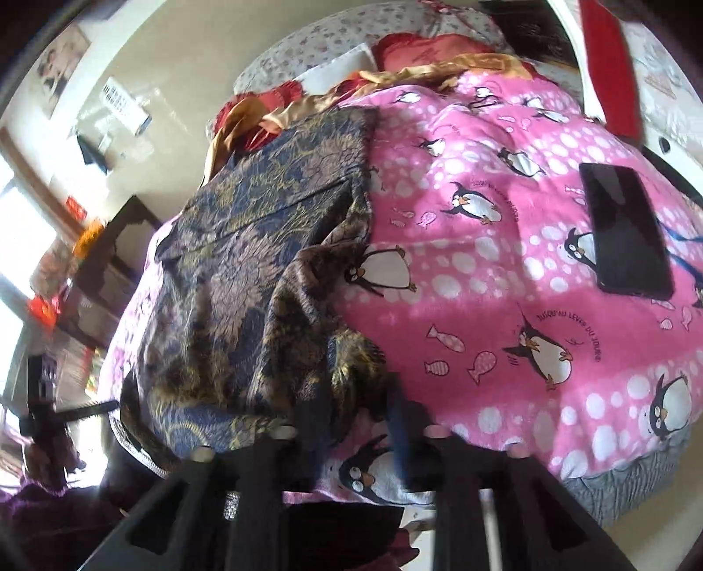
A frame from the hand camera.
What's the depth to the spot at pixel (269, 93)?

about 700 mm

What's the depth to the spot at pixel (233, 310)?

about 252 mm

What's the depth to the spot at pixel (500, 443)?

about 115 mm

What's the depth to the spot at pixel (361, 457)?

about 125 mm

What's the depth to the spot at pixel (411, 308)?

about 174 mm

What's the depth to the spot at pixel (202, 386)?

about 212 mm

